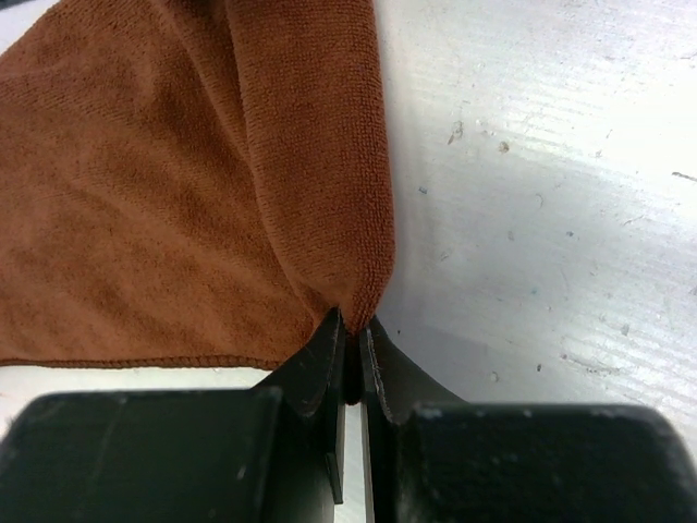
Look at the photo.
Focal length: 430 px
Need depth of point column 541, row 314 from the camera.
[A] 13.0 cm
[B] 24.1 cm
A
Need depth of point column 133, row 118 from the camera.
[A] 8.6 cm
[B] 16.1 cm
B
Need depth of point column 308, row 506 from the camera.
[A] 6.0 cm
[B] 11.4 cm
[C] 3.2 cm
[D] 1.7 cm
A
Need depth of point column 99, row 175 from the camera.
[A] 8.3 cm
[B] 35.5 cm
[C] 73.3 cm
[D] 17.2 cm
D
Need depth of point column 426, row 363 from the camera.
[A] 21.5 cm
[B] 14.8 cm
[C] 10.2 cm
B
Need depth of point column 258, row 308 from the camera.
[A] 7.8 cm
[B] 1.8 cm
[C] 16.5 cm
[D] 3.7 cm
C
